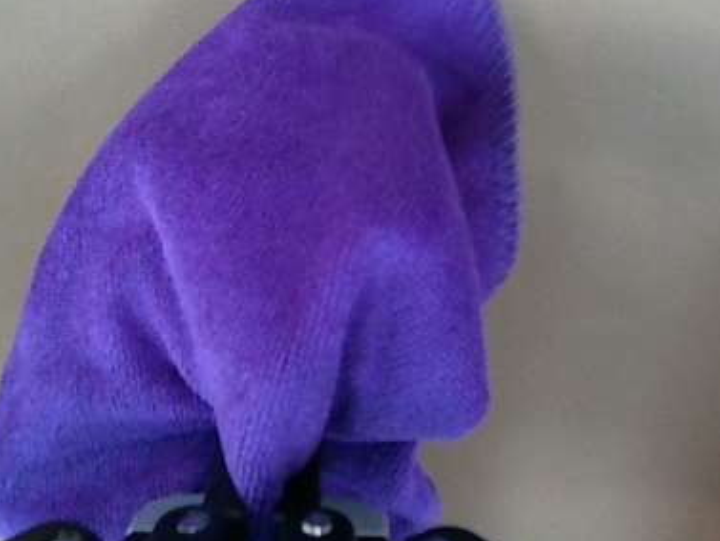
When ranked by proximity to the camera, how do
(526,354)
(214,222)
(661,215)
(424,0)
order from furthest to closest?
(526,354) → (661,215) → (424,0) → (214,222)

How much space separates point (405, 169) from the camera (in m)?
0.15

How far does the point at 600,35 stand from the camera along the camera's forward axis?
193 millimetres

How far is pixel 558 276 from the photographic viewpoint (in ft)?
0.74

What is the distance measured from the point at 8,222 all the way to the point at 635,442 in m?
0.21

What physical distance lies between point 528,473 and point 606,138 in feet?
0.38

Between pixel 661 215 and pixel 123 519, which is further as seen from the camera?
pixel 661 215

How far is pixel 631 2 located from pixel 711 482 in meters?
0.16

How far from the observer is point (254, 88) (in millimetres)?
150

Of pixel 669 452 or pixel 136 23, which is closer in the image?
pixel 136 23

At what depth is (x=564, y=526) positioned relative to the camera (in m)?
0.27

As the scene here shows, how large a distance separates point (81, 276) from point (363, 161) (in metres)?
0.06

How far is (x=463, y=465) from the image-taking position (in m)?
0.26

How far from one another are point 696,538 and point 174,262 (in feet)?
0.73

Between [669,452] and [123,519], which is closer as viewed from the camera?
[123,519]

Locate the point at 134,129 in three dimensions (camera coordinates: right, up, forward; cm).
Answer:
(-4.8, 3.0, 15.2)

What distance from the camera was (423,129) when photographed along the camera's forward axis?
15.6 cm

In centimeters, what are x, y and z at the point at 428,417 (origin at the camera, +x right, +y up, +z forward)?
(1.4, -3.0, 15.5)

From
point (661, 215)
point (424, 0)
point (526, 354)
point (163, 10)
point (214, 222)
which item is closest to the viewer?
point (214, 222)

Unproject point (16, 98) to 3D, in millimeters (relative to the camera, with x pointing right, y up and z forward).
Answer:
(-95, 48, 196)

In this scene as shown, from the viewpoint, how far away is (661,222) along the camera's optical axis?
21.7cm

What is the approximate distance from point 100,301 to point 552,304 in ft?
0.45

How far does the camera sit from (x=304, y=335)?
0.13 metres
